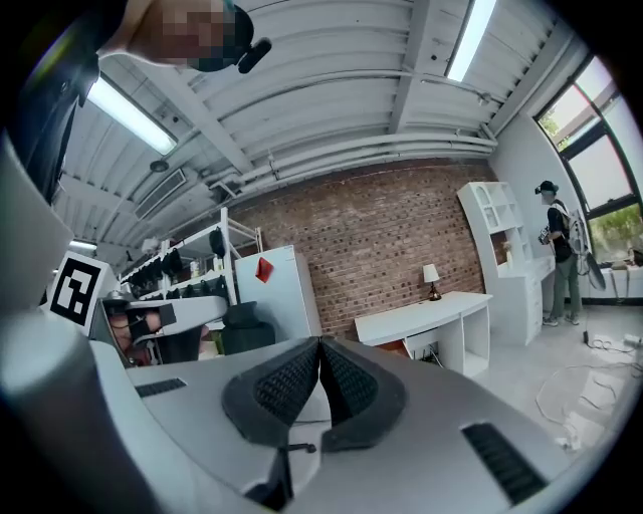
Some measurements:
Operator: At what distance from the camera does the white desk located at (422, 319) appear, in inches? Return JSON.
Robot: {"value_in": 41.2}
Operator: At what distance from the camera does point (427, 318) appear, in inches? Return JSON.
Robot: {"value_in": 40.7}
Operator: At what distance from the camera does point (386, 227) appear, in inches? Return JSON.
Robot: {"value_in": 66.7}
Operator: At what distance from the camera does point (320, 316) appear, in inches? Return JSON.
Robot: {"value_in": 64.5}
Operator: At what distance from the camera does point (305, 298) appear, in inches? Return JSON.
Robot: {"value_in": 45.7}
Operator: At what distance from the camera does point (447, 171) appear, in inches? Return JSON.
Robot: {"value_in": 67.1}
